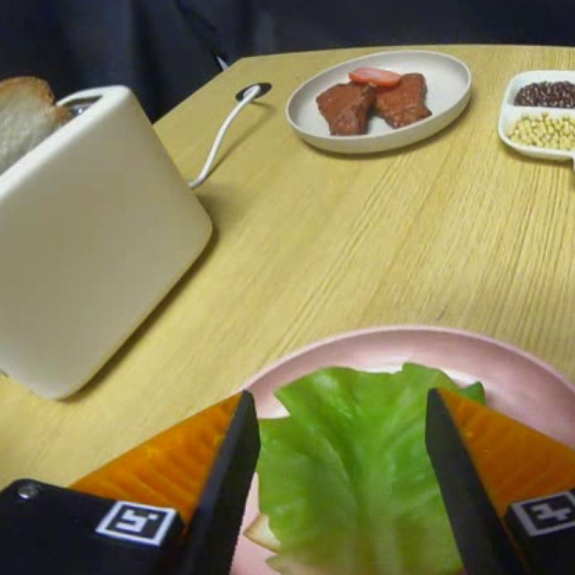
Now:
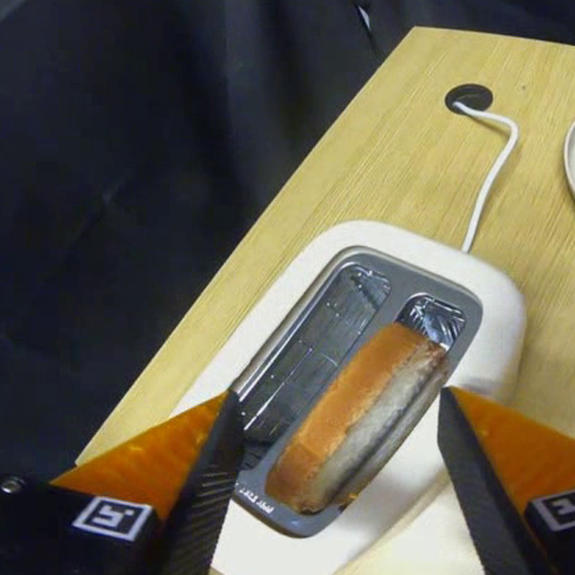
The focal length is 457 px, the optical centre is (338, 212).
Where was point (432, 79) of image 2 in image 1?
[235, 86]
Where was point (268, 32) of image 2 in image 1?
[139, 74]
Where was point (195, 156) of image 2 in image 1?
hidden
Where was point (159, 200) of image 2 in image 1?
hidden
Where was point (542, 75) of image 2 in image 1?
[316, 69]
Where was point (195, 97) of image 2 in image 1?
hidden
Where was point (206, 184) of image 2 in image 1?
hidden
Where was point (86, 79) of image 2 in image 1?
out of view
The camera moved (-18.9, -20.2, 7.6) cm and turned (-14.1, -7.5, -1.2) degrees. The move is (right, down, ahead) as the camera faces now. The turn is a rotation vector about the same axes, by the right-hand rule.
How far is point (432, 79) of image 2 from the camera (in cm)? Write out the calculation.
Same point in image 1: (235, 86)
Lens distortion: too large to triangulate
Depth ≈ 54.5 cm
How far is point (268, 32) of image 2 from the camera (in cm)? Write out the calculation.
Same point in image 1: (139, 74)
Lens distortion: too large to triangulate
Depth ≈ 76.1 cm
